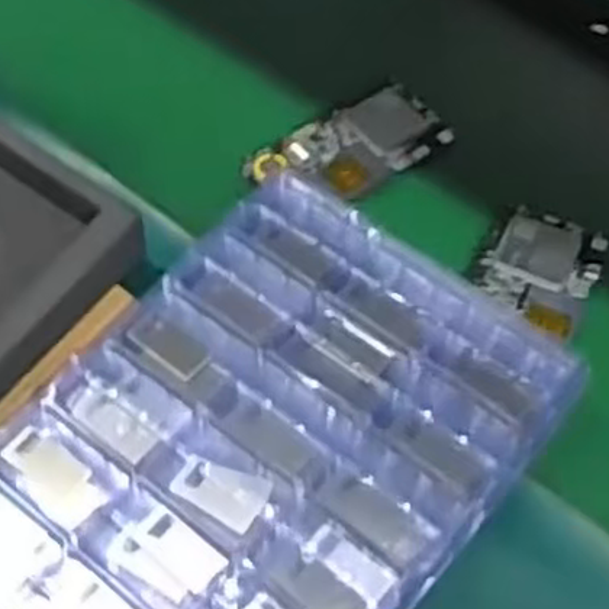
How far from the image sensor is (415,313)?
1.808 feet

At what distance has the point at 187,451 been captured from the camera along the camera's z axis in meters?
0.502

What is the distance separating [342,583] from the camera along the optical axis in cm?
47.0

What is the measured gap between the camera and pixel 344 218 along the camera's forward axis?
22.71 inches

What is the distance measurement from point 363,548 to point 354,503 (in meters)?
0.024

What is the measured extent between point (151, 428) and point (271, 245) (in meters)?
0.129

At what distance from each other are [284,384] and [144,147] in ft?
0.709

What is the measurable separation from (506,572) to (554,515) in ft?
0.122

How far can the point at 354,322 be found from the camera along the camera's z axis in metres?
0.542

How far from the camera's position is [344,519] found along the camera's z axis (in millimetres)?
490

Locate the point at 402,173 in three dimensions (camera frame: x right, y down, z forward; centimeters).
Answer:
(5.8, -7.8, 64.3)

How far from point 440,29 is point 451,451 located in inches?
12.72

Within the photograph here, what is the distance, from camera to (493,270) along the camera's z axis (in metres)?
0.606

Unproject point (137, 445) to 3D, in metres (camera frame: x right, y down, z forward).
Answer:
(-0.084, 0.071, 0.499)

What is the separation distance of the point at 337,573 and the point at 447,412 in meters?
0.103

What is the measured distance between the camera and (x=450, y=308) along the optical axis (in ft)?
1.806

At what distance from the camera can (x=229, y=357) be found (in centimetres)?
53.2

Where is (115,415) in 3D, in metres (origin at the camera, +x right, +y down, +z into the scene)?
(-0.096, 0.057, 0.509)
